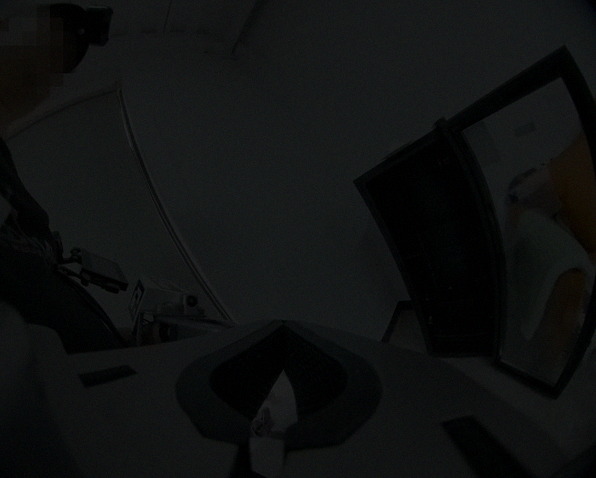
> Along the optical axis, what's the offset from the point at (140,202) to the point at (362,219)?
It's 59.2 cm deeper.
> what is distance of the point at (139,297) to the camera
It's roughly 16.4 cm from the lens.
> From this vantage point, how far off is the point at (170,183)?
Maybe 60.0 cm.
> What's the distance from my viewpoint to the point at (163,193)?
Close to 57.7 cm.
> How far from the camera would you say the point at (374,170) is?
Estimated at 55.6 cm.
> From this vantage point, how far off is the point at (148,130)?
About 57.3 cm.
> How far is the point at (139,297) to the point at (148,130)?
Approximately 94.4 cm.
